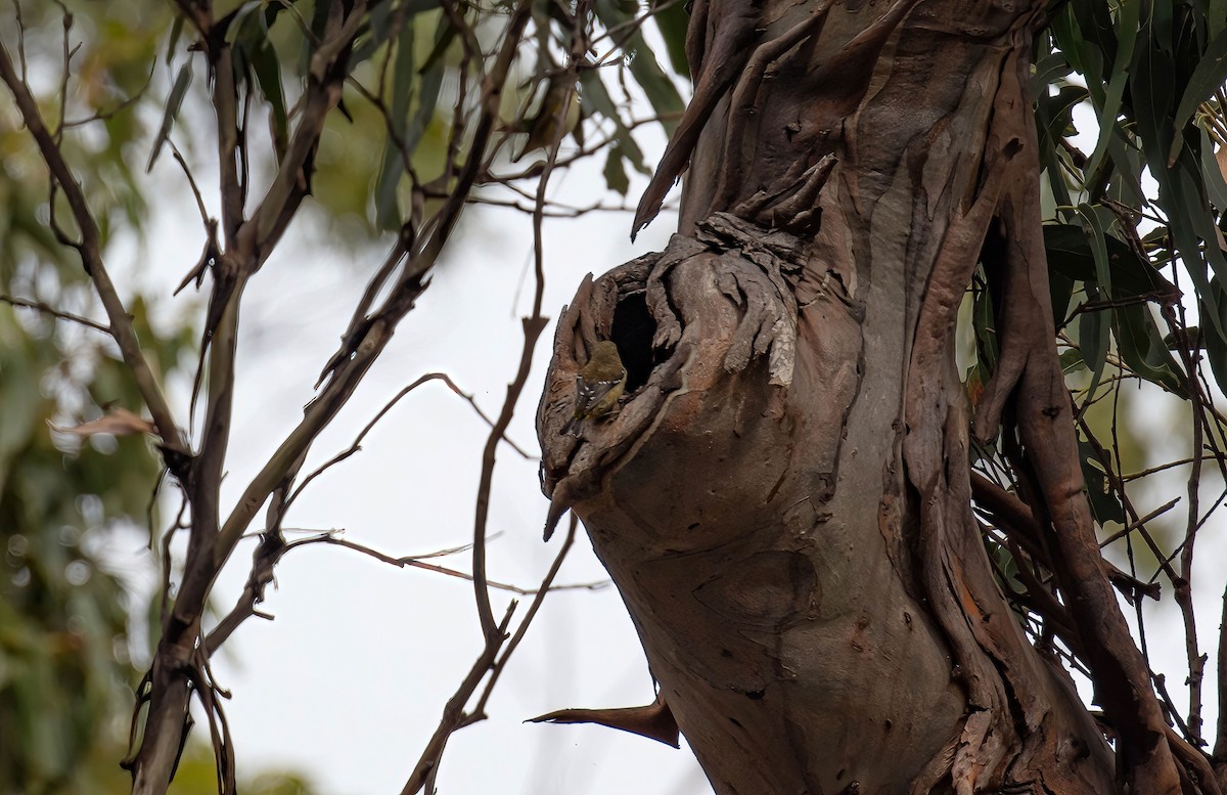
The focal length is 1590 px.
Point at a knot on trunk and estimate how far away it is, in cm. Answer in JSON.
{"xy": [673, 346], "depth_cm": 128.0}
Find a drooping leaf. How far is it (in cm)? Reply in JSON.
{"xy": [171, 111], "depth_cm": 150.3}
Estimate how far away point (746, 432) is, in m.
1.27
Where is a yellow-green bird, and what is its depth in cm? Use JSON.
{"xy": [597, 386], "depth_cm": 127.1}
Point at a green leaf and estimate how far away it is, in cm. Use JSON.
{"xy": [271, 91], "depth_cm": 160.9}
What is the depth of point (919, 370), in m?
1.47
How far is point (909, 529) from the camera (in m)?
1.41
